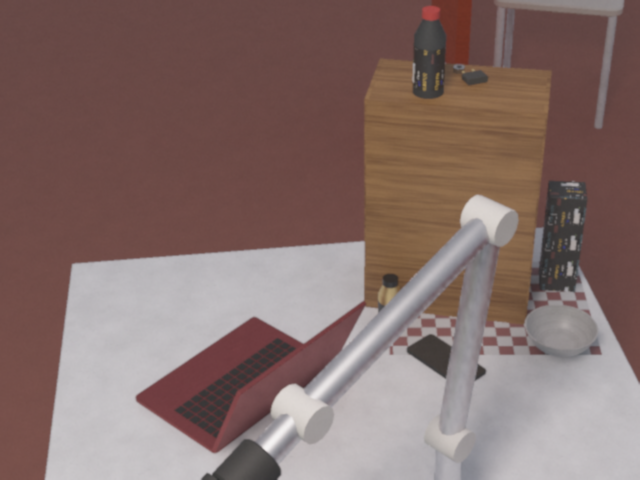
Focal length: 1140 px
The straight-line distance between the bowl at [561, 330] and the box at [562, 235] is 0.18 meters.
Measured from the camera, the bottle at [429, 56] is 1.94 meters away.
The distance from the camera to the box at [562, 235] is 2.20 meters.
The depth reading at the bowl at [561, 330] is 2.16 meters.
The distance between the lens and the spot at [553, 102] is 4.29 meters.
